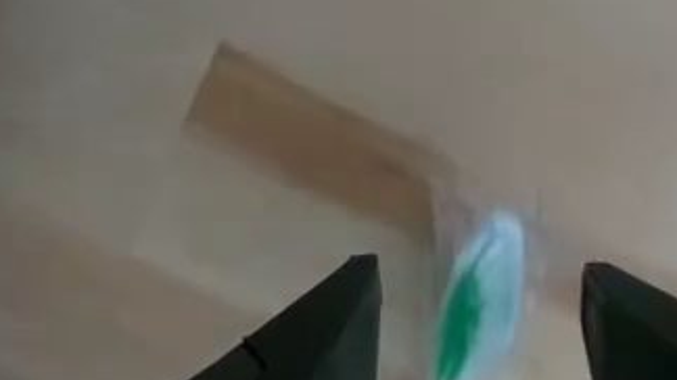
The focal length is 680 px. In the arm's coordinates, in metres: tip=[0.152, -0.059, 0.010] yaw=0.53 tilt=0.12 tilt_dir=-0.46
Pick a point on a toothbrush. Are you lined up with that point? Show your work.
Toothbrush: pixel (464, 337)
Spot straight below the gripper: (469, 235)
Error right in the picture ≈ 0.000 m
Error up in the picture ≈ -0.022 m
Picture right, in the arm's axes = (cos(yaw), sin(yaw)) = (cos(0.53), sin(0.53)) = (0.863, 0.506)
Picture up, in the arm's axes = (-sin(yaw), cos(yaw)) = (-0.506, 0.863)
Move = error right × picture right + error up × picture up = 0.000 × (0.863, 0.506) + (-0.022) × (-0.506, 0.863) = (0.011, -0.019) m
Target = tip + move = (0.152, -0.059) + (0.011, -0.019) = (0.163, -0.078) m
Length of the move = √(0.011² + (-0.019)²) = 0.022 m
Lined up (within 0.02 m)? 0.022 ≥ 0.02, so no
